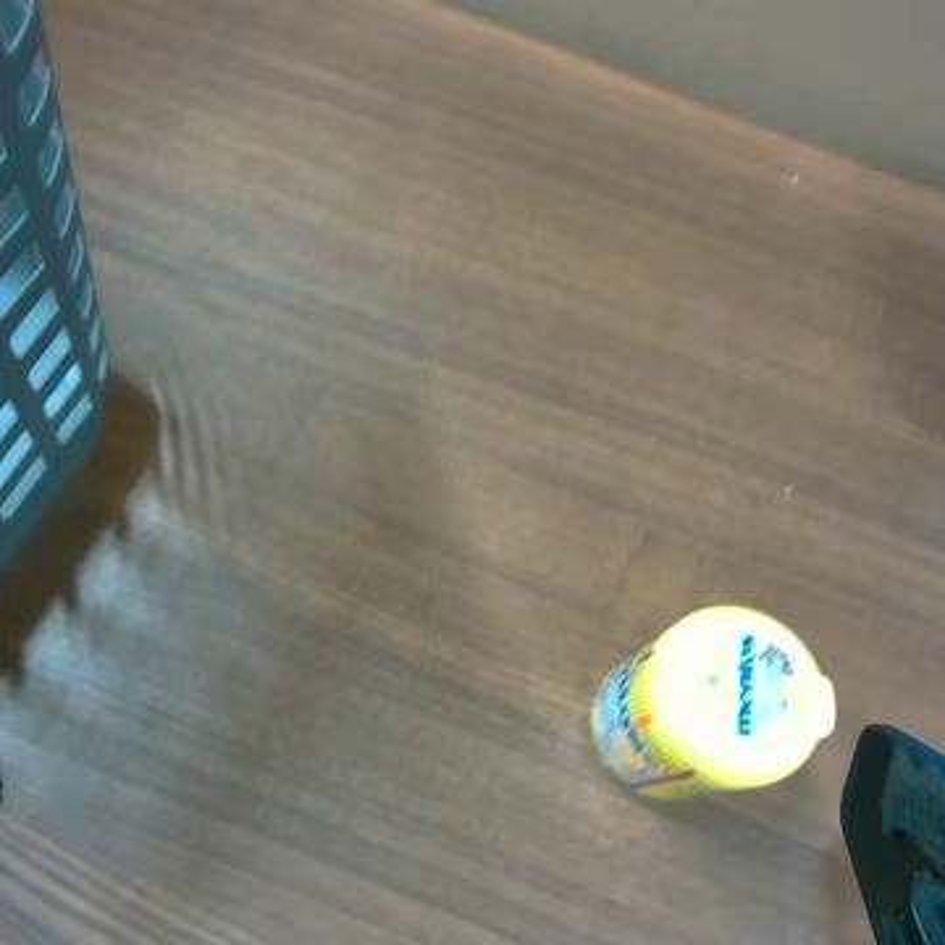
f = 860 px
- How much left-right adjustment before the fingers are lined up with the yellow container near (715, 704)? (Unit: cm)
- 9.3 cm to the right
